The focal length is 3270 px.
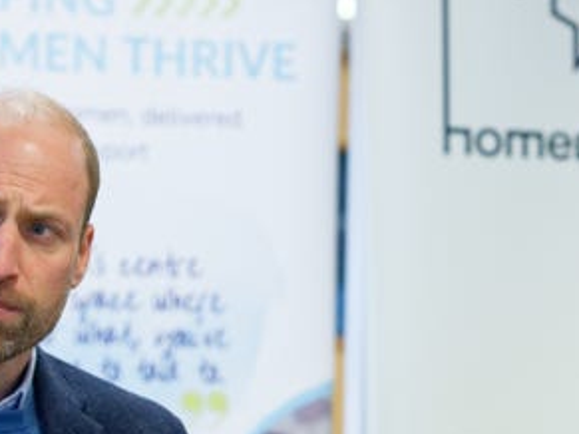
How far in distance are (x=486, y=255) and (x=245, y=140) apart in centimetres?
72

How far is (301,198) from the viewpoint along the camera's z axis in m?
7.66

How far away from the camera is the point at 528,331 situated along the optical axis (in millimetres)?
7946

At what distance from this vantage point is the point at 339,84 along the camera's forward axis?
7798mm

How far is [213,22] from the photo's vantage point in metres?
7.58

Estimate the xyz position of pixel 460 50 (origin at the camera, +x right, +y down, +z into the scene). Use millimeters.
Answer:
(415, -403, 7932)

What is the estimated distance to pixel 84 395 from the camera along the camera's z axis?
4.52 m

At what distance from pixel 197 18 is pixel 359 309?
33.9 inches

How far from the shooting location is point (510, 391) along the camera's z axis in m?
7.92

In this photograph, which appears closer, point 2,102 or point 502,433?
point 2,102

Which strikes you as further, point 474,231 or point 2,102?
point 474,231

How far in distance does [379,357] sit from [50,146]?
143 inches

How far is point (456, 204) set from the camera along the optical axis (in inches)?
311

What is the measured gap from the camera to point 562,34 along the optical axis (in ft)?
26.4

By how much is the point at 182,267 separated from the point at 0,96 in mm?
3206

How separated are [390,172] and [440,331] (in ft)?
1.31

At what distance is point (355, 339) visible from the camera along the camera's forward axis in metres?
7.95

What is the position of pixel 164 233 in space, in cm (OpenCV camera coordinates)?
(-29, 4, 749)

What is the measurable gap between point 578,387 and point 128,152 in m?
1.33

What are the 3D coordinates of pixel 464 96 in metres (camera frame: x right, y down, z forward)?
(0.42, -0.29, 7.93)

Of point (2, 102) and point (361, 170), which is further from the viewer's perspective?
point (361, 170)
